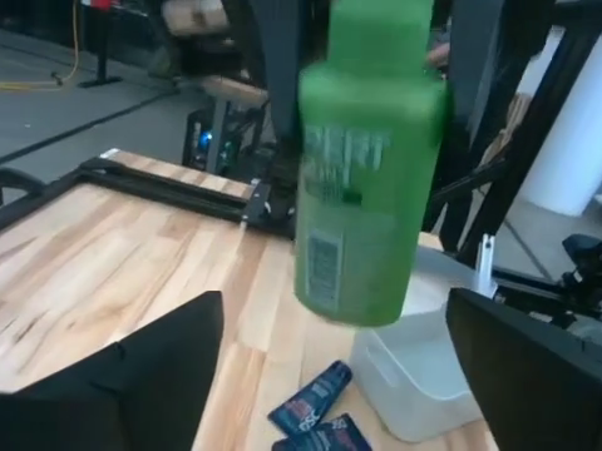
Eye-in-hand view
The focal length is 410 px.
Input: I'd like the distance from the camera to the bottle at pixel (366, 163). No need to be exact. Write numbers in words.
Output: ten centimetres
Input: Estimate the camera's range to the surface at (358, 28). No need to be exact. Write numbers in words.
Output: nine centimetres
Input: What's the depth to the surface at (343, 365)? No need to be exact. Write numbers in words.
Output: forty-six centimetres
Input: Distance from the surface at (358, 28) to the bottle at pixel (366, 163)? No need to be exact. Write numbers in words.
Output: three centimetres
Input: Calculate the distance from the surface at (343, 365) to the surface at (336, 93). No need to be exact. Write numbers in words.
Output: forty-one centimetres
